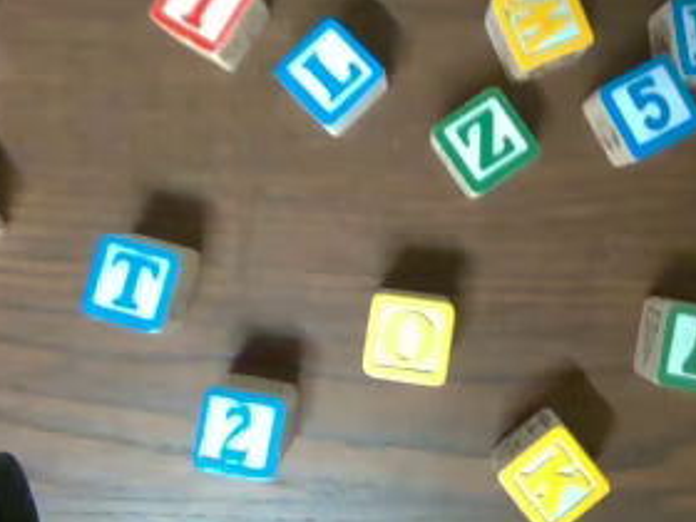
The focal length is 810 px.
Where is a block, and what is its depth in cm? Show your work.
Pixel: (550, 476)
Endpoints: (515, 434), (580, 515)
Size in pixels = sqrt((580 - 515)**2 + (515 - 434)**2) = 104 px
True size ~ 3.6 cm
Distance = focal length * true size / size in pixels = 810 * 3.6 / 104 = 28.0 cm
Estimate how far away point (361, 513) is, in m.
0.318
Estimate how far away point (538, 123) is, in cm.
32.6
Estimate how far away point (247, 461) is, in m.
0.289
